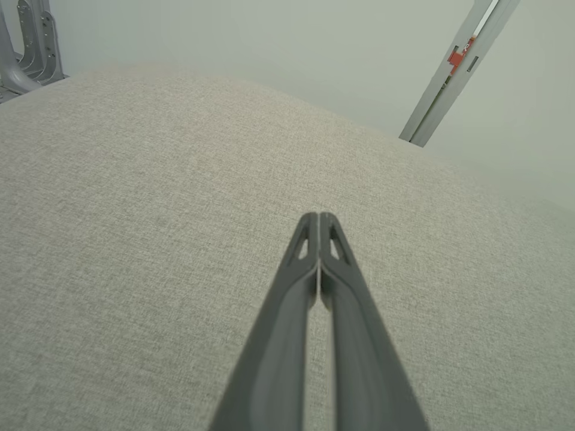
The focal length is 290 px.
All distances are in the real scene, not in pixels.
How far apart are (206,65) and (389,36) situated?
46.0 cm

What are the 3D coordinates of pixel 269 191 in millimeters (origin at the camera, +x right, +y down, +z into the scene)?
(-16, -22, 261)

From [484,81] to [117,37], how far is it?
936 millimetres

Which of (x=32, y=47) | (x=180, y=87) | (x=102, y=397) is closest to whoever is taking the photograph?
(x=102, y=397)

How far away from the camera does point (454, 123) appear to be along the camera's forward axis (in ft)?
2.309

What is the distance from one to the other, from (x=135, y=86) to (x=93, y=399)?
1.070ft

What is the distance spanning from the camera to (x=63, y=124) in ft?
0.869

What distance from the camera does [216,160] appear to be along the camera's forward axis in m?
0.272

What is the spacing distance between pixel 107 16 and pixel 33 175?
766 mm

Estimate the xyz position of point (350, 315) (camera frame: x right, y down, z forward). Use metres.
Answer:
(0.014, 0.023, 0.067)

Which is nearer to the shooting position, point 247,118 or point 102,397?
point 102,397

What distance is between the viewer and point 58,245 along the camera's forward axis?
18.5 cm

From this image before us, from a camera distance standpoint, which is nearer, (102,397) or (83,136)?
(102,397)

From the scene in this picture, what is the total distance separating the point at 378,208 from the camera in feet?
0.929

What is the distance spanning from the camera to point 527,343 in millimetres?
218

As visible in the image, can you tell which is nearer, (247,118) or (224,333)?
(224,333)

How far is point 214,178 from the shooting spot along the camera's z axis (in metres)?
0.256

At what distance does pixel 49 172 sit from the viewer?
222mm

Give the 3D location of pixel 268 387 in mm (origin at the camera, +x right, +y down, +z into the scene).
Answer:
(-4, 32, 55)

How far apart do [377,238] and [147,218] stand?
18.3 centimetres

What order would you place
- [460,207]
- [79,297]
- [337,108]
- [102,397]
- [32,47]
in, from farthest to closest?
[32,47] → [337,108] → [460,207] → [79,297] → [102,397]

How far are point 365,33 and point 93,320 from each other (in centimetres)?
71.9

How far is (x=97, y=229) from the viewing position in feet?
0.651
